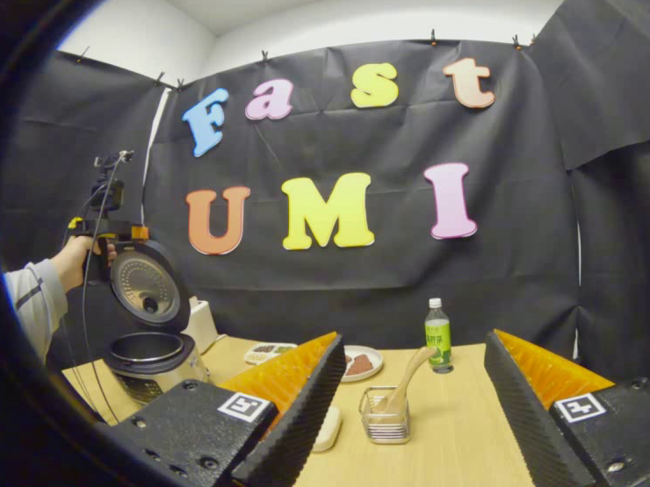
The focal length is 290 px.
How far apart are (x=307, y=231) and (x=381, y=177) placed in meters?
0.368

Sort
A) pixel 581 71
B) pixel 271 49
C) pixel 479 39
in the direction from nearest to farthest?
pixel 581 71, pixel 479 39, pixel 271 49

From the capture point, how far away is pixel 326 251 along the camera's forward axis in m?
1.089

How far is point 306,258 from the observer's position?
1.104 m

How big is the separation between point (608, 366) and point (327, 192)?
4.287ft

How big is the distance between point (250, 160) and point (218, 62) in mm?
844

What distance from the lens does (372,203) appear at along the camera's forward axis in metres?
1.043

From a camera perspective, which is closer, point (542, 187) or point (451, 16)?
point (542, 187)

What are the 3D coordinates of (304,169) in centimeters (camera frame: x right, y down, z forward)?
(-9.5, -33.0, 111.4)

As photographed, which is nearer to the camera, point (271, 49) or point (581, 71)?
point (581, 71)

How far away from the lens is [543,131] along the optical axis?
2.486 ft

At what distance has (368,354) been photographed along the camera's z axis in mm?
773

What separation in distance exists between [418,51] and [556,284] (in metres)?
1.283

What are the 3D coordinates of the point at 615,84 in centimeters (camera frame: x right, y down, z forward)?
(75.6, -52.3, 33.6)

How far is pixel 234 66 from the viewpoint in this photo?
3.846 feet

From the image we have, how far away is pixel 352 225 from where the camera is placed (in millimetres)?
1065

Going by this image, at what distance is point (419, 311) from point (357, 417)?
60.6 centimetres

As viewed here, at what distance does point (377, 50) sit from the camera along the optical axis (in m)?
0.994

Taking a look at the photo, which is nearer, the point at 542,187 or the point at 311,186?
the point at 542,187

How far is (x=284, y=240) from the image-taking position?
3.688 ft

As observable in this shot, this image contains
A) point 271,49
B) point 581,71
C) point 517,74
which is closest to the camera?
point 581,71

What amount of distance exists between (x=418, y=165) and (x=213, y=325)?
1.053m

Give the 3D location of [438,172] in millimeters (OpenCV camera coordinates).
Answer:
(409, -300, 954)
